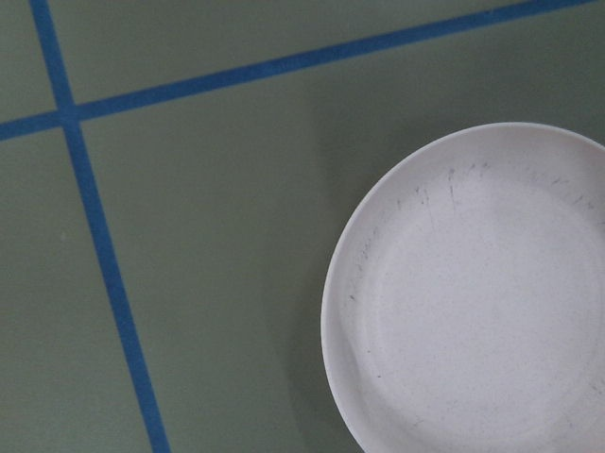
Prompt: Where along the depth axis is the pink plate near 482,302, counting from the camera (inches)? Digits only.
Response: 10.7

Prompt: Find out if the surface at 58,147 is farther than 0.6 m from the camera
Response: No

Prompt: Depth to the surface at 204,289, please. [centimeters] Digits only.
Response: 26.0

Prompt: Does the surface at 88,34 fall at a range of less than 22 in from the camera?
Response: Yes

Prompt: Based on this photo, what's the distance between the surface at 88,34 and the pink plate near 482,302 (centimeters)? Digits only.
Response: 28.4

